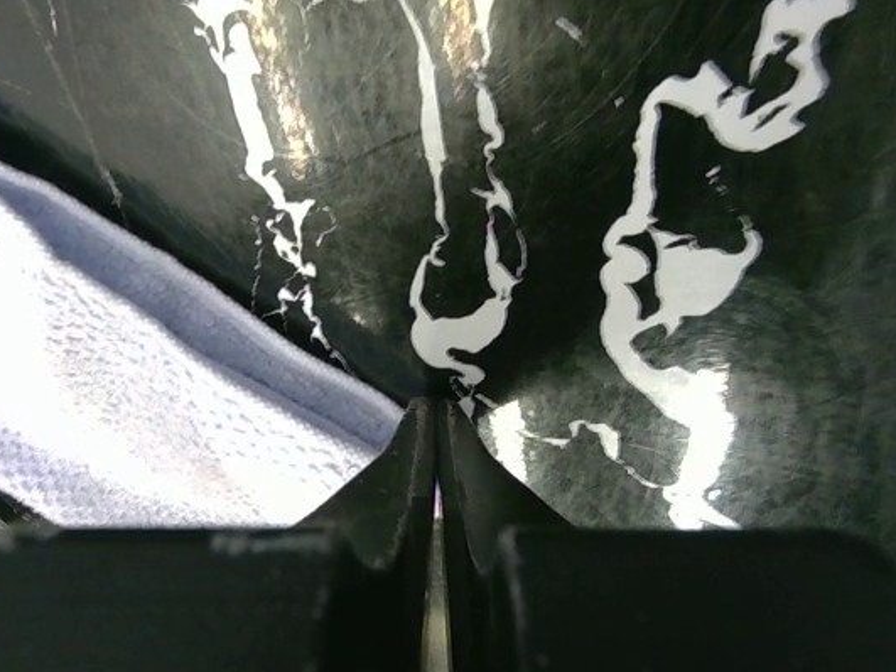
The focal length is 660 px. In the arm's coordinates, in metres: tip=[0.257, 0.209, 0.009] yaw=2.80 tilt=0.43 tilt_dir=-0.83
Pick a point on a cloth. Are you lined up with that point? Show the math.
Cloth: at (71, 365)
Spot straight below the gripper: (436, 415)
Error right in the picture ≈ -0.095 m
Error up in the picture ≈ -0.003 m
Picture right, in the arm's axes = (cos(yaw), sin(yaw)) = (cos(2.80), sin(2.80)) = (-0.942, 0.335)
Picture up, in the arm's axes = (-sin(yaw), cos(yaw)) = (-0.335, -0.942)
Move = error right * picture right + error up * picture up = -0.095 * (-0.942, 0.335) + (-0.003) * (-0.335, -0.942) = (0.090, -0.029) m
Goal = tip + move = (0.257, 0.209) + (0.090, -0.029) = (0.347, 0.180) m
Distance to move = sqrt(0.090^2 + (-0.029)^2) = 0.095 m
Lined up (within 0.02 m)? 0.095 >= 0.02, so no
